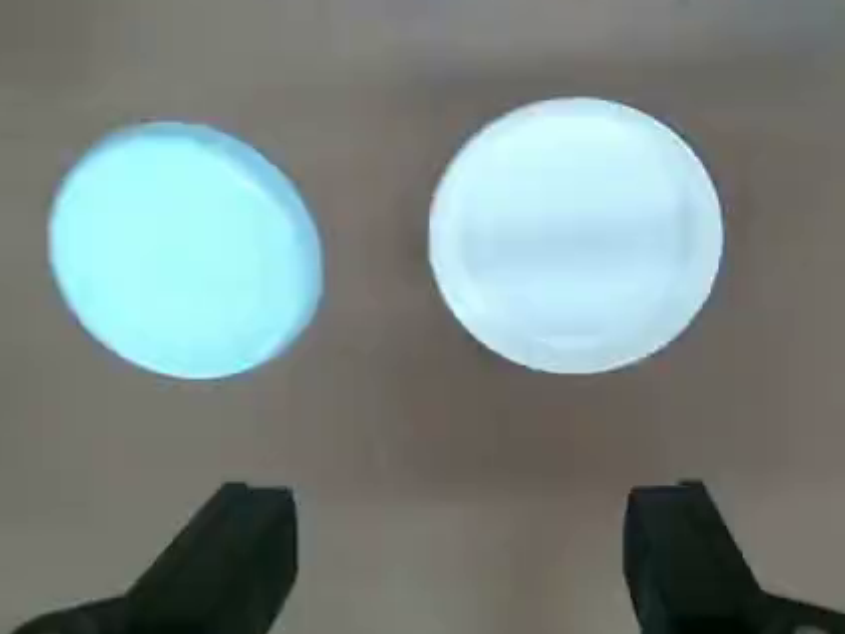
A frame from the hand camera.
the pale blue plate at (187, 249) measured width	18 centimeters
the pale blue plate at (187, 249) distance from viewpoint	49 centimeters
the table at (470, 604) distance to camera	62 centimeters
